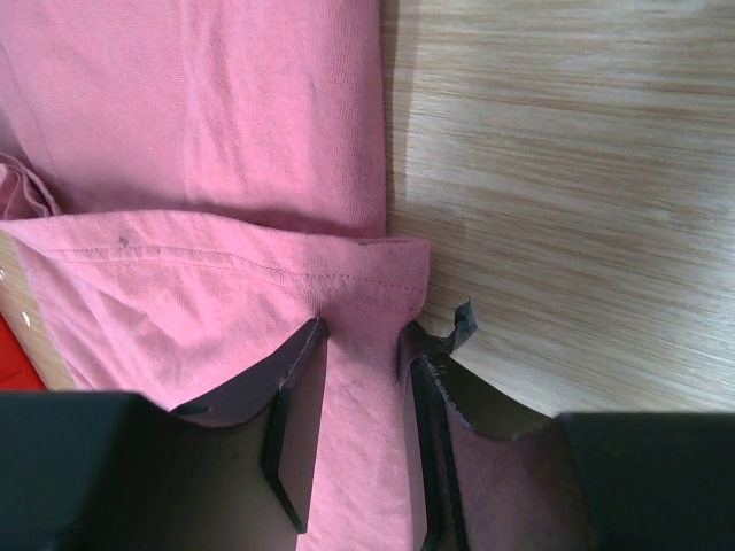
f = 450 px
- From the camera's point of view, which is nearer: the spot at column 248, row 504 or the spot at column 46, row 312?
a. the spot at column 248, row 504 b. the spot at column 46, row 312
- a
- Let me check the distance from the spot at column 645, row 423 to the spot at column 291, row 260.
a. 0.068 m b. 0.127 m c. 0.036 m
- b
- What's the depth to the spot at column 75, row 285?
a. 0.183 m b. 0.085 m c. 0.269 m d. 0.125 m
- c
